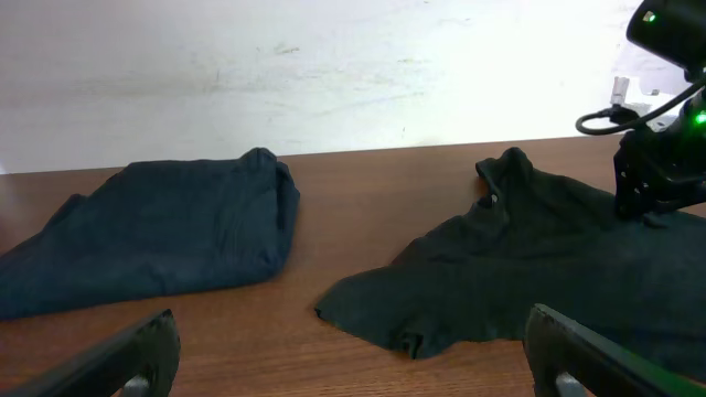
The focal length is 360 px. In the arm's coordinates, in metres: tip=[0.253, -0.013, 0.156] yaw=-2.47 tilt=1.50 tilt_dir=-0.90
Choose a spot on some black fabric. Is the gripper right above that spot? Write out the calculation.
Black fabric: at (182, 227)
Where the gripper would land: below the image
Gap right in the image ≈ -0.183 m
Gap up in the image ≈ 0.242 m
Image right, in the arm's axes = (cos(yaw), sin(yaw)) = (cos(-2.47), sin(-2.47)) = (-0.783, -0.622)
Image up, in the arm's axes = (-sin(yaw), cos(yaw)) = (0.622, -0.783)
Move = gap right * image right + gap up * image up = -0.183 * (-0.783, -0.622) + 0.242 * (0.622, -0.783) = (0.294, -0.076) m
Goal = tip + move = (0.253, -0.013) + (0.294, -0.076) = (0.547, -0.089) m
Distance to move = sqrt(0.294^2 + (-0.076)^2) = 0.304 m
Lined up (within 0.02 m)? 0.304 >= 0.02, so no
